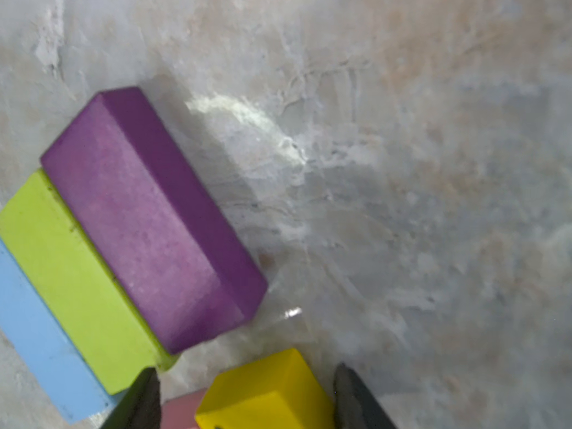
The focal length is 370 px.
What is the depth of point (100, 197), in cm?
9.0
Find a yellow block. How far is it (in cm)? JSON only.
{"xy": [266, 408], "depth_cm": 8.9}
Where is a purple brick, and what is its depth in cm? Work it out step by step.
Pixel: (127, 183)
Opposite edges: (80, 112), (225, 332)
Size in the image = sqrt((225 - 80)^2 + (332 - 112)^2) = 263 px
Actual size ≈ 5.8 cm
Depth = focal length * actual size / size in the image = 370 * 5.8 / 263 = 8.2 cm
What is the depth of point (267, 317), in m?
0.10
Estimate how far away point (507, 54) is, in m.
0.07
